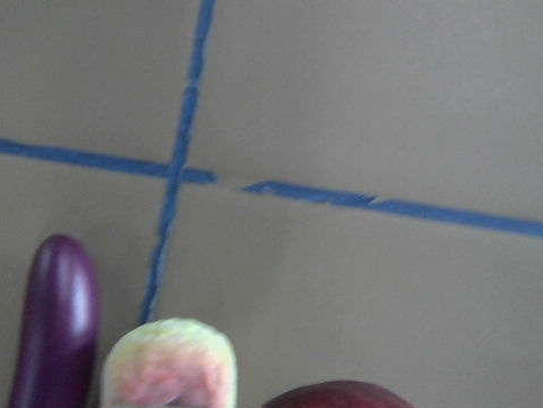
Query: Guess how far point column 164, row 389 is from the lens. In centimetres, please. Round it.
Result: 27 cm
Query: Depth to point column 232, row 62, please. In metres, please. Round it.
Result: 0.36 m
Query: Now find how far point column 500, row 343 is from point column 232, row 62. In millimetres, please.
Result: 256 mm
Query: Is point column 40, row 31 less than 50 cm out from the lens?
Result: yes
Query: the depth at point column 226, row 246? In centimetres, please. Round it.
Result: 35 cm
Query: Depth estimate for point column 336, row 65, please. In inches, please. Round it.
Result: 14 in
